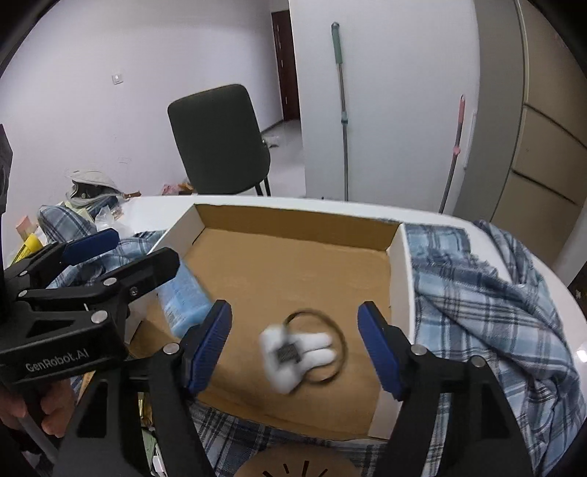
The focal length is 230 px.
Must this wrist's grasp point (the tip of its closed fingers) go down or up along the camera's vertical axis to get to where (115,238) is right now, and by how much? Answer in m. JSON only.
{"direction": "up", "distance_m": 0.043}

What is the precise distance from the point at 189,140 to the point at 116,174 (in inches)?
39.10

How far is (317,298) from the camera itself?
0.198 m

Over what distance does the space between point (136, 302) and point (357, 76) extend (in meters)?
1.212

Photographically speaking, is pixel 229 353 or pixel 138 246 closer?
pixel 229 353

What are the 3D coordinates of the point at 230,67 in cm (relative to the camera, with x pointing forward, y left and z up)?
(205.3, 75.4, 217.3)

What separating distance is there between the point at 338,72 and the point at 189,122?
0.748 metres

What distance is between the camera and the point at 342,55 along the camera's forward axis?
792mm

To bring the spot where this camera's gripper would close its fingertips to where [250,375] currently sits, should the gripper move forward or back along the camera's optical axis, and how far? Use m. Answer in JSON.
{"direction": "forward", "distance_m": 0.023}

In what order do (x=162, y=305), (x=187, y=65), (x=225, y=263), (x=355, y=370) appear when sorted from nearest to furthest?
(x=355, y=370), (x=162, y=305), (x=225, y=263), (x=187, y=65)

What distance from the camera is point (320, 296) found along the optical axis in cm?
19.9

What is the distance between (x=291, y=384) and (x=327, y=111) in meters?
1.223

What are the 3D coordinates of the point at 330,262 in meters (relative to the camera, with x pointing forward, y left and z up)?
(0.224, -0.038, -0.018)

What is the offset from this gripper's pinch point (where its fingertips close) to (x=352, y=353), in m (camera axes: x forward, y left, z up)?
(0.029, -0.046, -0.049)

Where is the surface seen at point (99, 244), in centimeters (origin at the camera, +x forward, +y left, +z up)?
(13.8, 16.2, 0.1)

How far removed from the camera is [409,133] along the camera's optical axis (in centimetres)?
95.2

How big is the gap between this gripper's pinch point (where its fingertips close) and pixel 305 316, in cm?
6.3

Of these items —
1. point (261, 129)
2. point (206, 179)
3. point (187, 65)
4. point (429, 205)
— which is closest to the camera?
point (206, 179)

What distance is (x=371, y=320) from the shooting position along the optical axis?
0.313 ft

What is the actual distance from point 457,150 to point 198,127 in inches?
40.11

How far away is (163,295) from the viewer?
0.586ft

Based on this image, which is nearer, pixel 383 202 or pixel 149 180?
pixel 383 202

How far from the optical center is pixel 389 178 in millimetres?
1168

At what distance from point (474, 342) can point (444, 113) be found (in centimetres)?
115.5

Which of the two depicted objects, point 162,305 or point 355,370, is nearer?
point 355,370

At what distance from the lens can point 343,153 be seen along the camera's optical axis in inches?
46.12

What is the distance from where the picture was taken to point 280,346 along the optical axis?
14.8cm
